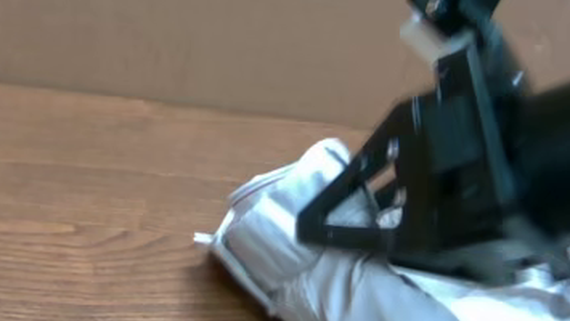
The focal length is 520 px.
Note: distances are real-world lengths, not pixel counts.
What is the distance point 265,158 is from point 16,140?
0.791 ft

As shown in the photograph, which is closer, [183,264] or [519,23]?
[183,264]

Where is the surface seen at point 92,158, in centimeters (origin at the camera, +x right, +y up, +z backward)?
(-17.9, 0.2, -47.3)

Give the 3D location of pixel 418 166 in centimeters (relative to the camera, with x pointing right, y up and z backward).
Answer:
(5.0, -0.2, -20.2)

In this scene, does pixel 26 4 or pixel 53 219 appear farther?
pixel 26 4

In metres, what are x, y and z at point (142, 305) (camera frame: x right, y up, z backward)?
(-0.092, -0.093, -0.326)

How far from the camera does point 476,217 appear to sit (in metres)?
0.178

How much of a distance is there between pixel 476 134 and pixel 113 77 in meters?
0.496

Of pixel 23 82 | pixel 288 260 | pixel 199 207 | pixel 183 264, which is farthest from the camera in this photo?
pixel 23 82

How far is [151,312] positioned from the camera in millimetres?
322

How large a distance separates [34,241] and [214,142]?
22.9 centimetres

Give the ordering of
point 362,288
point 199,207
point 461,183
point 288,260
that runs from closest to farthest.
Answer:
1. point 461,183
2. point 362,288
3. point 288,260
4. point 199,207

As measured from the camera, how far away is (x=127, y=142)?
20.19 inches

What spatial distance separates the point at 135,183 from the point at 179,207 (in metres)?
0.049

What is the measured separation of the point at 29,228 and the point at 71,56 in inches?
10.76

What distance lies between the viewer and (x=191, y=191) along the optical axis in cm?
45.4

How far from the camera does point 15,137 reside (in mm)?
483

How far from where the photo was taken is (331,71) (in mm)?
612

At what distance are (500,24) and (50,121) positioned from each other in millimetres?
498

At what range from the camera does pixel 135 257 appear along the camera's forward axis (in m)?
0.365

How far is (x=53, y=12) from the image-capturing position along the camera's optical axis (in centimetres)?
55.2

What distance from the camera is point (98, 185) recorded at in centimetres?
43.7

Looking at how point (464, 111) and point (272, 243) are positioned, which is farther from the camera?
point (272, 243)
